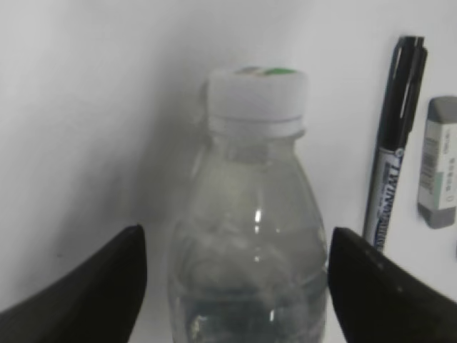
Input: If the robot visits the eraser first and then the bottle at (248, 255), which way does it travel between them, right or left? Format: JSON
Output: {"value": "left"}
Input: If the eraser and the bottle at (248, 255) exchange spots in this image, where does the eraser sit relative to the bottle at (248, 255), right or left? Format: JSON
Output: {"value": "left"}
Input: With scissors working down from the picture's top, which of the eraser or the bottle at (248, 255) do they reach first? Format: JSON
Output: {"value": "the eraser"}
